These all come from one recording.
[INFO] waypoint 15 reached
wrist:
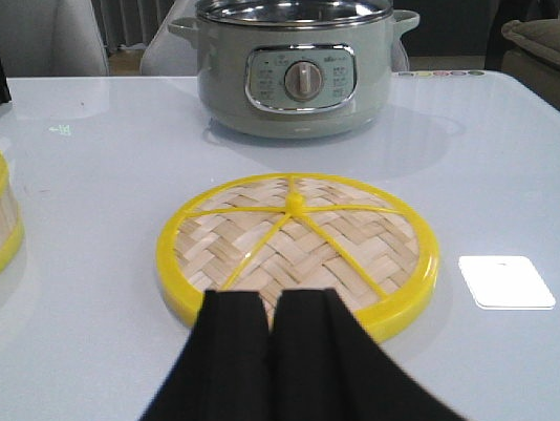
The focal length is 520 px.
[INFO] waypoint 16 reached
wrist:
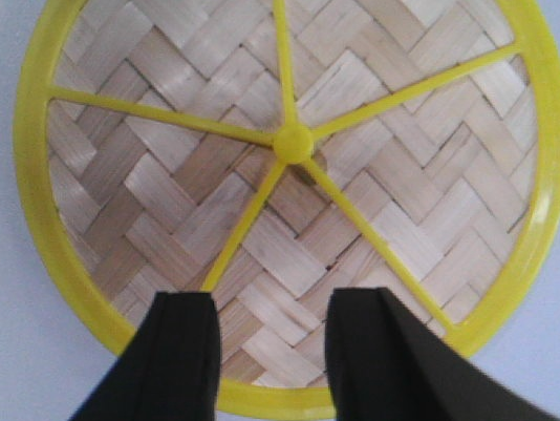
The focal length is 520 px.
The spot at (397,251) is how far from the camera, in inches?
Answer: Approx. 7.6 inches
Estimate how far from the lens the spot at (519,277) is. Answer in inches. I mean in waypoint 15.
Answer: Approx. 15.7 inches
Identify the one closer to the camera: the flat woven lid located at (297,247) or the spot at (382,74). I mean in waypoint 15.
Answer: The flat woven lid located at (297,247)
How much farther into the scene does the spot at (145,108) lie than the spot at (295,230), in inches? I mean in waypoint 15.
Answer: Approx. 13.3 inches
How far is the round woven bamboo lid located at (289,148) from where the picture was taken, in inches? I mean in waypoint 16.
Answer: Approx. 7.1 inches
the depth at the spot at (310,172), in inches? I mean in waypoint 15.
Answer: Approx. 21.7 inches
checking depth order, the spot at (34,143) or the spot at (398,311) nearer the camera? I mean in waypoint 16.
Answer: The spot at (398,311)
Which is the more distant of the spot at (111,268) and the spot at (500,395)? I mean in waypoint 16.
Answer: The spot at (111,268)
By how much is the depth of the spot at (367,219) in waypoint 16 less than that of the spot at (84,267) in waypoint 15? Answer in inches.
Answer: 8.7 inches
